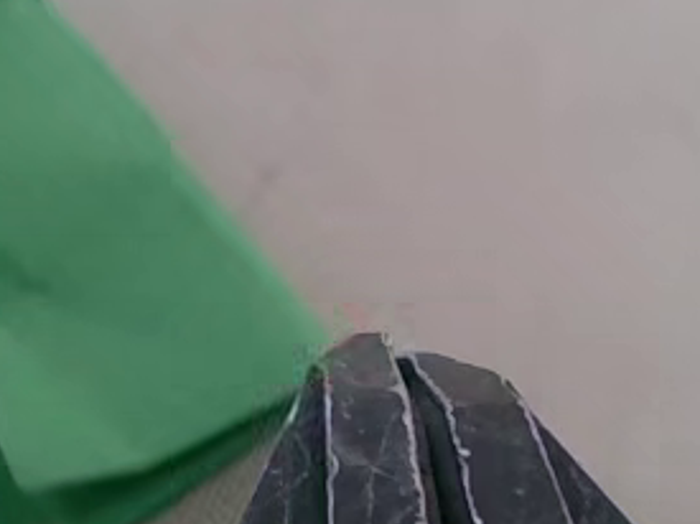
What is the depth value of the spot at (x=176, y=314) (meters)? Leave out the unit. 0.122
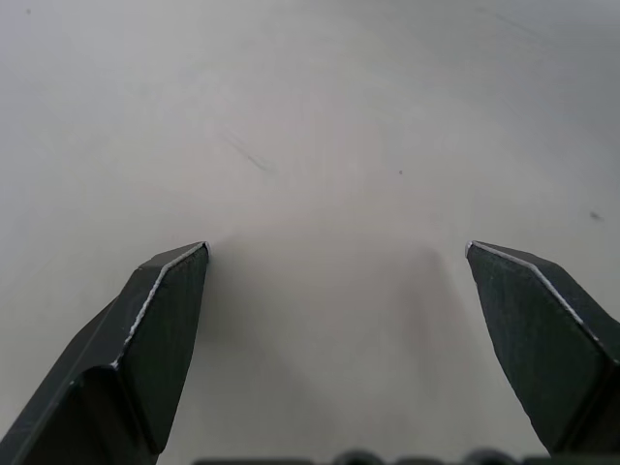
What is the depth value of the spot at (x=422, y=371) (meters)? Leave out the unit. 0.109
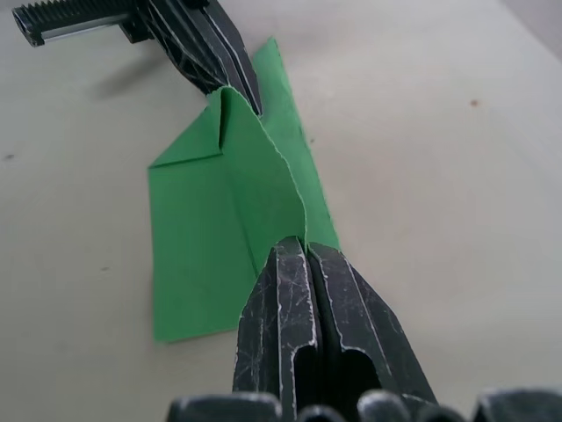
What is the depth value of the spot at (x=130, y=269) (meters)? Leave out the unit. 0.139
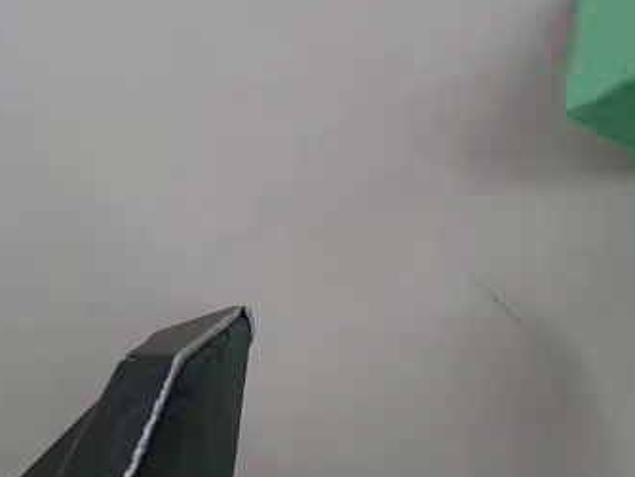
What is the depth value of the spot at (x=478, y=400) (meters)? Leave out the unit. 0.132
